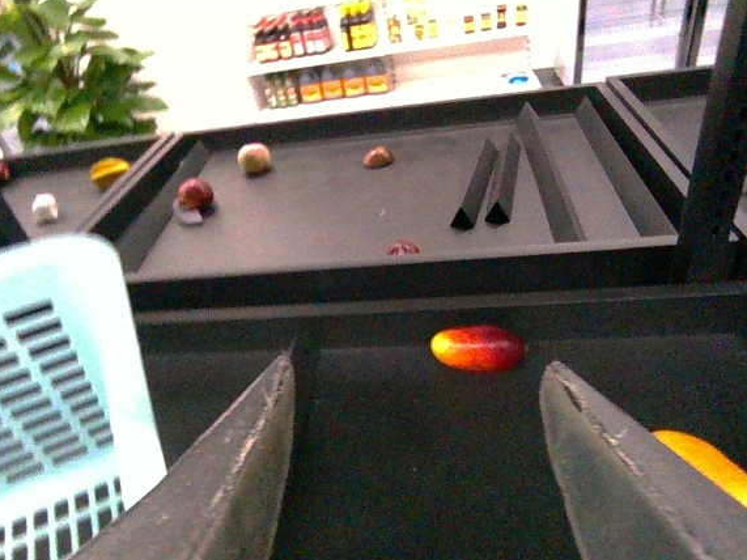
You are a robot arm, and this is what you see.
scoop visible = False
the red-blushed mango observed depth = 68.5 cm
